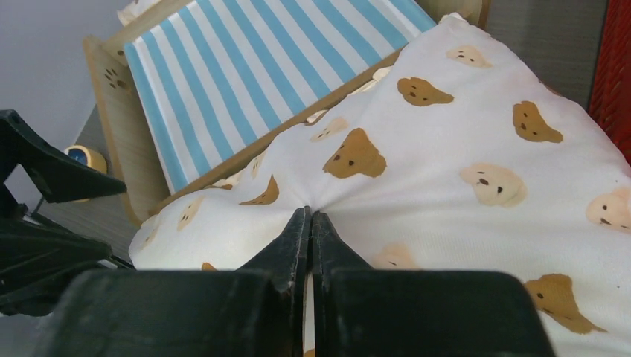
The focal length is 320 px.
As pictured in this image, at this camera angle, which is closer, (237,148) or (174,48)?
(237,148)

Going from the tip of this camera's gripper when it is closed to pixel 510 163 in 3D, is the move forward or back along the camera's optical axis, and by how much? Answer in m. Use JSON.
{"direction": "forward", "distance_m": 0.023}

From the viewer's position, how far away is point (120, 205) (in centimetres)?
59.8

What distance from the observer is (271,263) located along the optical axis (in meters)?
0.08

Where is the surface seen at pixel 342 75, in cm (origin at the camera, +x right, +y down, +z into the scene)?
(3.4, -13.9, 42.7)

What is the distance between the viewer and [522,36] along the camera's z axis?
47.1 cm

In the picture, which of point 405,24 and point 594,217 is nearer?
point 594,217

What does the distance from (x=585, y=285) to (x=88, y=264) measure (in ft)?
1.24

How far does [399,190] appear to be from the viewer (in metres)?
0.17

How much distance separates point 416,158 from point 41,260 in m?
0.30

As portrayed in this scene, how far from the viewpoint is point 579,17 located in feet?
1.50

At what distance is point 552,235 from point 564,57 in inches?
16.61

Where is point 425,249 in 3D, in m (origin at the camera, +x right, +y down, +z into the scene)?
(0.053, 0.034, 0.157)

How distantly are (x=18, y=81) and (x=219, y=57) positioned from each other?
0.47 m

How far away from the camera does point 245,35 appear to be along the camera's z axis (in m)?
0.51

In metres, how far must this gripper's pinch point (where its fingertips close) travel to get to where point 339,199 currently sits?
0.02

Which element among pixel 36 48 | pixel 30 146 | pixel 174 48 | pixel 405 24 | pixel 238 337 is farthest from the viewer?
pixel 36 48

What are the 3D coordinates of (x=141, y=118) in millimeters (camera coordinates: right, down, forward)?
(-297, -103, 538)

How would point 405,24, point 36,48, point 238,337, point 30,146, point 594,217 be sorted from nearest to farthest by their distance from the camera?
point 238,337 < point 594,217 < point 30,146 < point 405,24 < point 36,48

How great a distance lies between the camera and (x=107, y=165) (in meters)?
0.64

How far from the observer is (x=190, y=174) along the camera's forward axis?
1.488 feet

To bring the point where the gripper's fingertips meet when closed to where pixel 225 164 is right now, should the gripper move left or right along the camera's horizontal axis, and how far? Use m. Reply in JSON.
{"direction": "left", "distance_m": 0.115}

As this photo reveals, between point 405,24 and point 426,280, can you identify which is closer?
point 426,280

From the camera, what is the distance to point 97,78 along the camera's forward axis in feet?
1.65

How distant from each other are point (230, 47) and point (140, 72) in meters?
0.17

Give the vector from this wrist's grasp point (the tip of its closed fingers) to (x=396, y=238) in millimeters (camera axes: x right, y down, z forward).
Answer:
(42, 12, 10)

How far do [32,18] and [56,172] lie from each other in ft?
1.77
